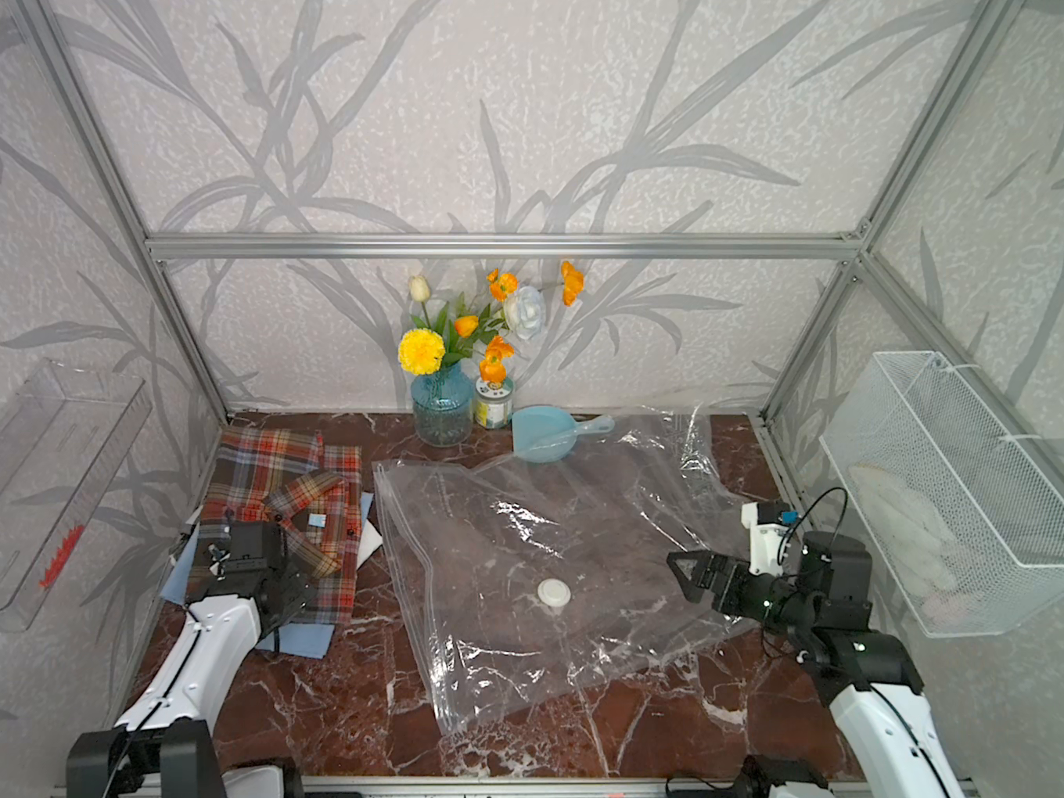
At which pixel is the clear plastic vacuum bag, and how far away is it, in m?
(530, 592), 0.963 m
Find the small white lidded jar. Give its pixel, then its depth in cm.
(492, 401), 116.2 cm
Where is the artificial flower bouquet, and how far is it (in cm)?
(573, 282), 95.2 cm
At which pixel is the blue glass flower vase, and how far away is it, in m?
(443, 397), 1.111 m
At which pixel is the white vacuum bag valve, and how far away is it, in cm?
(552, 591), 94.9 cm
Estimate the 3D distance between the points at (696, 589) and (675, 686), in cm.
25.7
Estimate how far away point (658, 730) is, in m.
0.832
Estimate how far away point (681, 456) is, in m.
1.084
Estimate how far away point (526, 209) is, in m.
0.944
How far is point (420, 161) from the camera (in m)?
0.880
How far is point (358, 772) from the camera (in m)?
0.797
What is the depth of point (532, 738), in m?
0.823
